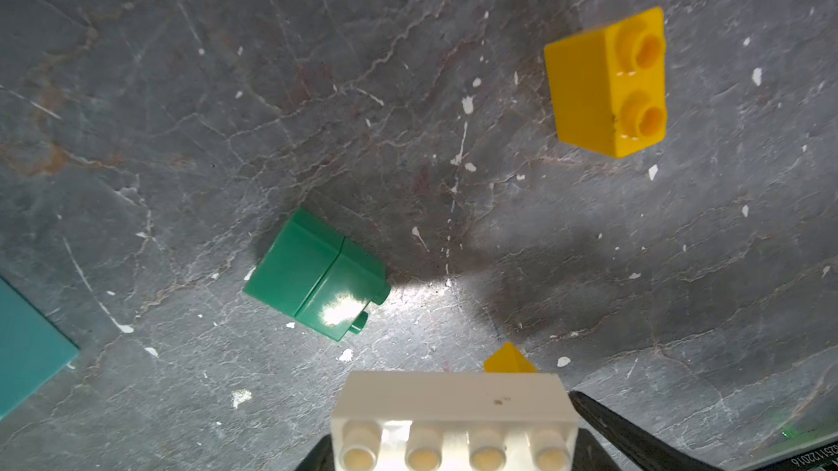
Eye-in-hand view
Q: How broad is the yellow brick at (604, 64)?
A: 3.7 centimetres
